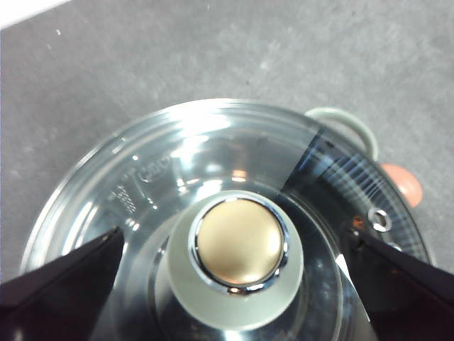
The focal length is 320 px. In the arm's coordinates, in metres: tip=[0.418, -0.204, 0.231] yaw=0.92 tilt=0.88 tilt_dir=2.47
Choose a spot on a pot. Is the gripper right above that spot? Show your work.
Pot: at (347, 124)
Spot straight below the gripper: (233, 261)
Error right in the picture ≈ 0.096 m
Error up in the picture ≈ 0.128 m
Picture right, in the arm's axes = (cos(yaw), sin(yaw)) = (cos(0.92), sin(0.92)) = (0.606, 0.796)
Picture up, in the arm's axes = (-sin(yaw), cos(yaw)) = (-0.796, 0.606)
Move = error right × picture right + error up × picture up = 0.096 × (0.606, 0.796) + 0.128 × (-0.796, 0.606) = (-0.044, 0.154) m
Goal = tip + move = (0.418, -0.204) + (-0.044, 0.154) = (0.374, -0.050) m
Distance to move = √((-0.044)² + 0.154²) = 0.160 m
Lined up (within 0.02 m)? 0.160 ≥ 0.02, so no
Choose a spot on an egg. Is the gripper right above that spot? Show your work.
Egg: at (406, 183)
Spot straight below the gripper: (233, 261)
Error right in the picture ≈ 0.185 m
Error up in the picture ≈ 0.119 m
Picture right, in the arm's axes = (cos(yaw), sin(yaw)) = (cos(0.92), sin(0.92)) = (0.606, 0.796)
Picture up, in the arm's axes = (-sin(yaw), cos(yaw)) = (-0.796, 0.606)
Move = error right × picture right + error up × picture up = 0.185 × (0.606, 0.796) + 0.119 × (-0.796, 0.606) = (0.017, 0.219) m
Goal = tip + move = (0.418, -0.204) + (0.017, 0.219) = (0.435, 0.015) m
Distance to move = √(0.017² + 0.219²) = 0.220 m
Lined up (within 0.02 m)? 0.220 ≥ 0.02, so no
